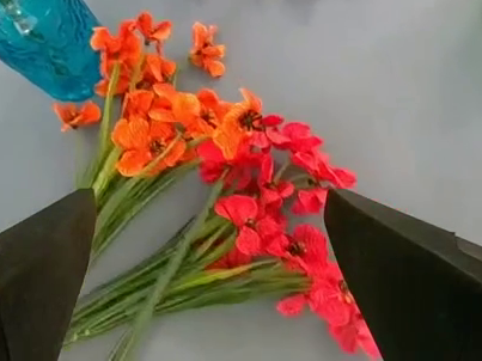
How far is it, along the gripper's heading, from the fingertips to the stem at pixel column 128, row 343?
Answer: 6.3 centimetres
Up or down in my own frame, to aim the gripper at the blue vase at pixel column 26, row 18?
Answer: up
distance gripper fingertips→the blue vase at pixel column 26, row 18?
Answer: 15.7 centimetres
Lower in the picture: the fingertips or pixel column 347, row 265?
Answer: pixel column 347, row 265
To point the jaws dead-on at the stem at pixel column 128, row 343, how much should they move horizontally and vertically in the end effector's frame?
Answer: 4.1 centimetres to the left, then 12.2 centimetres down
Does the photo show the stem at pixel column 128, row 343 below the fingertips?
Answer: yes
